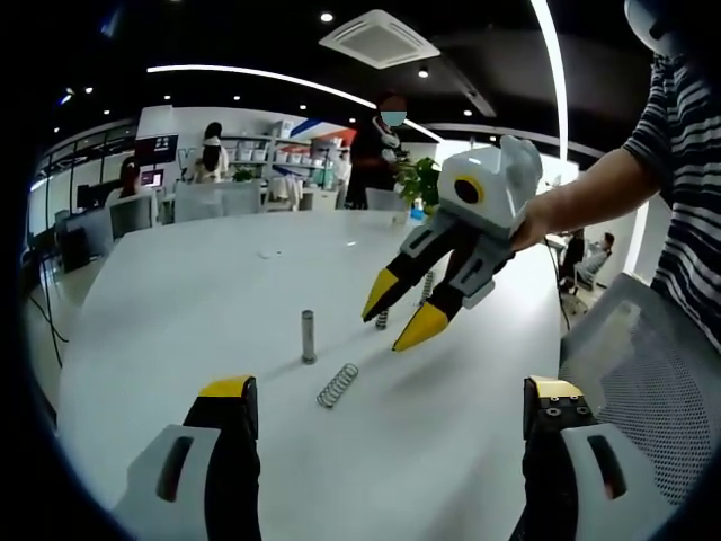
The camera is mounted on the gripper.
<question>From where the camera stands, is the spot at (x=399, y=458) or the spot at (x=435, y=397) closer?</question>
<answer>The spot at (x=399, y=458).</answer>
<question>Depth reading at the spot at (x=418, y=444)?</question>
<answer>Around 15.7 centimetres.</answer>
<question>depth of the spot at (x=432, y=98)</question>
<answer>Around 328.8 centimetres.</answer>
